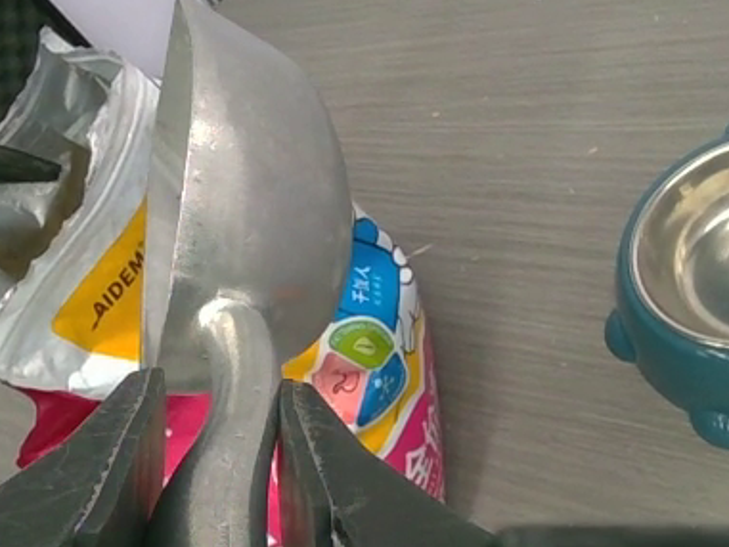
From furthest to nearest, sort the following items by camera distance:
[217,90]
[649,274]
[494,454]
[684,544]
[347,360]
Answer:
1. [494,454]
2. [649,274]
3. [347,360]
4. [217,90]
5. [684,544]

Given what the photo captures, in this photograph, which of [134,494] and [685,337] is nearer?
[134,494]

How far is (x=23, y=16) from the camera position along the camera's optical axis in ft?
2.706

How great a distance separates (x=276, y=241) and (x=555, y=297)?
0.403m

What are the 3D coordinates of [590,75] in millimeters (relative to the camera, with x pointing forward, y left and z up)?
(640, -159, 143)

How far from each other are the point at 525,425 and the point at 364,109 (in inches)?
13.63

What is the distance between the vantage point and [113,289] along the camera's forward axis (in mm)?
328

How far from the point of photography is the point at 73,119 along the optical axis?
0.443 meters

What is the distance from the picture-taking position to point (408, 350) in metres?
0.435

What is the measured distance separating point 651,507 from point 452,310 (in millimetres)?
182

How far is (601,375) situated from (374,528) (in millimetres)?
441

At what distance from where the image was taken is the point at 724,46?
59.9 cm

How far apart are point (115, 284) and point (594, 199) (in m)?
0.354

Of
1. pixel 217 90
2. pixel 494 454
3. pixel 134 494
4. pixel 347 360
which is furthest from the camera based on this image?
pixel 494 454

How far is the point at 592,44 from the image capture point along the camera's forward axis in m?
0.657

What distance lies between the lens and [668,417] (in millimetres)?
471

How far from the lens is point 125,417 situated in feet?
0.384

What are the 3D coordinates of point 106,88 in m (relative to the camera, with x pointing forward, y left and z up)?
(0.453, 0.146, 0.104)

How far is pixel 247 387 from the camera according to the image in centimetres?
13.7

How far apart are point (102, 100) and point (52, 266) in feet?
0.601

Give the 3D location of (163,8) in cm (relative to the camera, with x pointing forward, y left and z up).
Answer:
(100.3, 24.9, 32.6)

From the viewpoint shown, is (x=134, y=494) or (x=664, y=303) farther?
(x=664, y=303)

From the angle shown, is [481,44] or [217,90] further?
[481,44]
